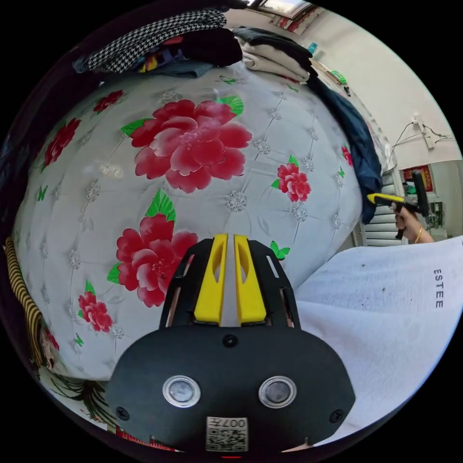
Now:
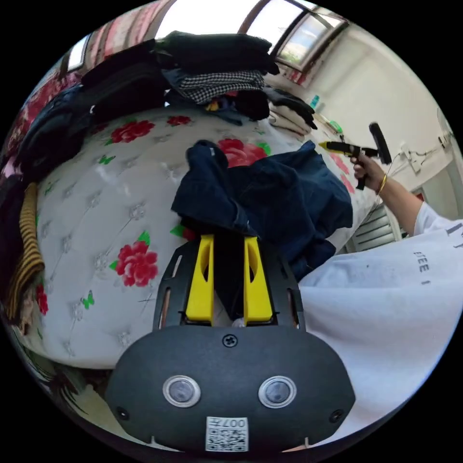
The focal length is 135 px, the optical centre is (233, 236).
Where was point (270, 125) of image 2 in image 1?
[247, 70]
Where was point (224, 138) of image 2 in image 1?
[164, 103]
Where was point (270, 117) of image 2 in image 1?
[246, 60]
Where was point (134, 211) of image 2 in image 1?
[74, 258]
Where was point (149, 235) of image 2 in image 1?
[94, 285]
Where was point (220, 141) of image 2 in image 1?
[158, 110]
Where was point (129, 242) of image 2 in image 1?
[84, 293]
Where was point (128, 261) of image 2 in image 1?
[90, 310]
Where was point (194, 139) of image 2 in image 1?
[121, 122]
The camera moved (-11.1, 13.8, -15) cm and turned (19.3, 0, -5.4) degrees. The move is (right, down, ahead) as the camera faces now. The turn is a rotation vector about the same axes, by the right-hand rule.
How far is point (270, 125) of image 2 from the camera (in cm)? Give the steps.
Same point in image 1: (247, 70)
Lens distortion: too large to triangulate
Estimated depth ~ 63.8 cm
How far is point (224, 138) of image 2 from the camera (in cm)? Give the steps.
Same point in image 1: (164, 103)
Lens distortion: too large to triangulate
Estimated depth ~ 47.2 cm
